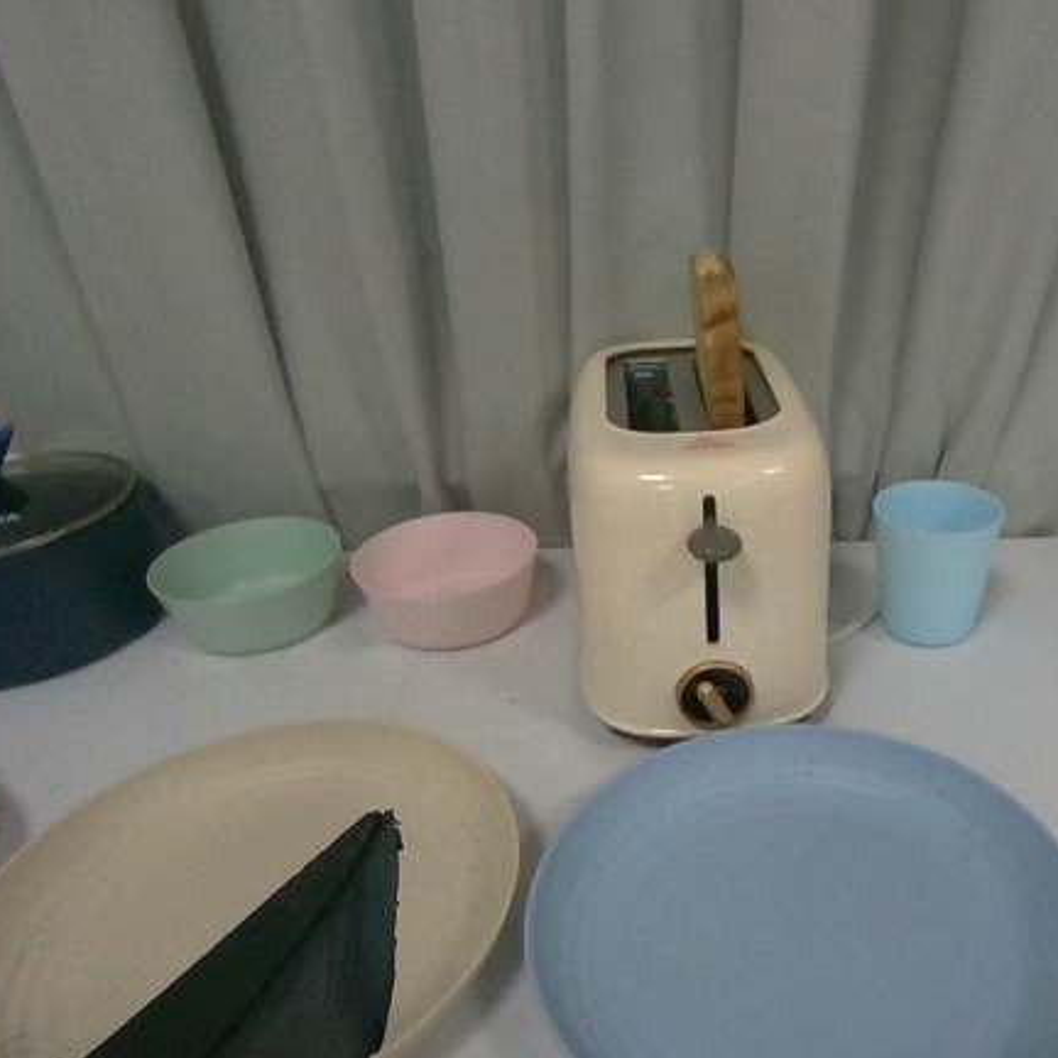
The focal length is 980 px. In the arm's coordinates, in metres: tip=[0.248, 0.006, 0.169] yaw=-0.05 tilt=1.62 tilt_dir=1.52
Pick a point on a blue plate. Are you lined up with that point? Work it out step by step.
Blue plate: at (811, 939)
Spot straight below the gripper: below the picture
Gap right in the picture ~ 0.038 m
Gap up in the picture ~ 0.216 m
Picture right, in the arm's axes = (cos(yaw), sin(yaw)) = (cos(-0.05), sin(-0.05)) = (0.999, -0.050)
Picture up, in the arm's axes = (-sin(yaw), cos(yaw)) = (0.050, 0.999)
Move = gap right * picture right + gap up * picture up = 0.038 * (0.999, -0.050) + 0.216 * (0.050, 0.999) = (0.049, 0.214) m
New position = tip + move = (0.248, 0.006) + (0.049, 0.214) = (0.297, 0.220) m
Length of the move = sqrt(0.049**2 + 0.214**2) = 0.220 m
Lined up (within 0.02 m)? 0.220 >= 0.02, so no
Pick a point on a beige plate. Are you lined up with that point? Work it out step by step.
Beige plate: at (187, 895)
Spot straight below the gripper: below the picture
Gap right in the picture ~ -0.237 m
Gap up in the picture ~ 0.243 m
Picture right, in the arm's axes = (cos(yaw), sin(yaw)) = (cos(-0.05), sin(-0.05)) = (0.999, -0.050)
Picture up, in the arm's axes = (-sin(yaw), cos(yaw)) = (0.050, 0.999)
Move = gap right * picture right + gap up * picture up = -0.237 * (0.999, -0.050) + 0.243 * (0.050, 0.999) = (-0.225, 0.255) m
New position = tip + move = (0.248, 0.006) + (-0.225, 0.255) = (0.023, 0.261) m
Length of the move = sqrt((-0.225)**2 + 0.255**2) = 0.340 m
Lined up (within 0.02 m)? 0.340 >= 0.02, so no
